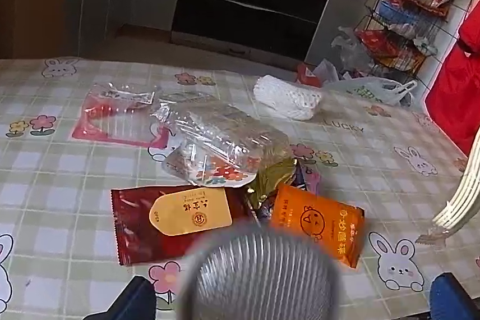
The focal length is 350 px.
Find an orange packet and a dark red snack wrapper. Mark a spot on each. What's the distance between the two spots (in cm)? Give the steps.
Orange packet: at (335, 224), depth ≈ 40.6 cm
Dark red snack wrapper: at (141, 242), depth ≈ 31.3 cm
Gap in the image plane ≈ 19.9 cm
Depth gap = 40.6 - 31.3 = 9.3 cm
Total distance = sqrt(gap in the image plane^2 + depth gap^2) = sqrt(19.9^2 + 9.3^2) = 22.0 cm
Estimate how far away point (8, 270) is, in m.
0.236
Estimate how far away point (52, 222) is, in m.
0.298
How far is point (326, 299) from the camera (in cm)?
10.7
